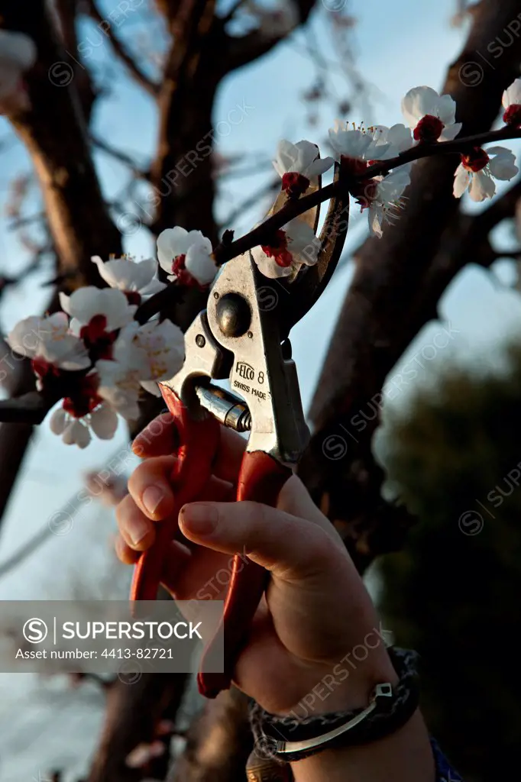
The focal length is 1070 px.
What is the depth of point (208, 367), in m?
0.43
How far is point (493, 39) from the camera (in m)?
0.58
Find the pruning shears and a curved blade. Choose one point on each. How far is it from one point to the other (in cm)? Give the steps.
Pruning shears: at (248, 408), depth ≈ 41.4 cm
Curved blade: at (323, 264), depth ≈ 40.0 cm
Gap in the image plane ≈ 6.1 cm
Depth gap = 41.4 - 40.0 = 1.4 cm
Total distance = √(gap in the image plane² + depth gap²) = √(6.1² + 1.4²) = 6.3 cm
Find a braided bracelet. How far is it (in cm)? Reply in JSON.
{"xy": [340, 722], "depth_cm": 42.7}
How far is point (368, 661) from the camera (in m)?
0.45
